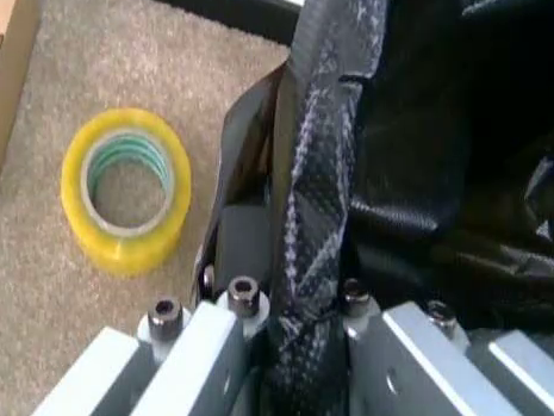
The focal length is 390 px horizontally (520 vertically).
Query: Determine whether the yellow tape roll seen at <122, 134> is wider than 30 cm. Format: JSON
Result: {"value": false}
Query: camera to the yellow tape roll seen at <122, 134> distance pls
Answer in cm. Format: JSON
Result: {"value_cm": 39.1}
